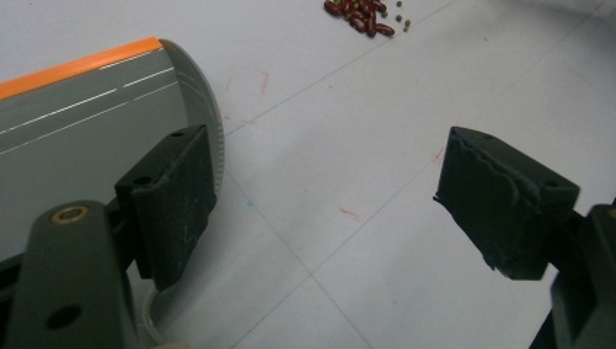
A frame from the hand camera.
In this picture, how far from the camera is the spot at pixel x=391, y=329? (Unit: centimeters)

16

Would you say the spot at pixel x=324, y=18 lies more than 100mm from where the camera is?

yes

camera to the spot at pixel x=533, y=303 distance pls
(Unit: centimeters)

18

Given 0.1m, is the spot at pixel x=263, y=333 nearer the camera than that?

no

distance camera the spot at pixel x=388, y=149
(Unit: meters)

0.21

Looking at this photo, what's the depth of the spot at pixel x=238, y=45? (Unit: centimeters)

22

